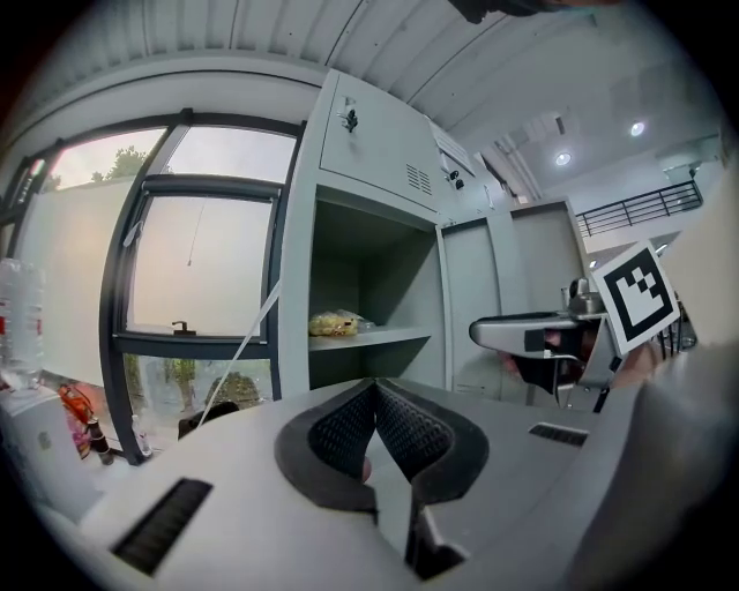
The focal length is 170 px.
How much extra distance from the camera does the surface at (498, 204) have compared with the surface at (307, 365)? about 42.0 centimetres
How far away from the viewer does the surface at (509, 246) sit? about 24.0 centimetres
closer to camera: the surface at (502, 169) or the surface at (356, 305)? the surface at (356, 305)
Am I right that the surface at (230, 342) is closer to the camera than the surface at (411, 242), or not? nope
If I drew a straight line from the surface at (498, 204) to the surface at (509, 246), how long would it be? about 56.3 centimetres
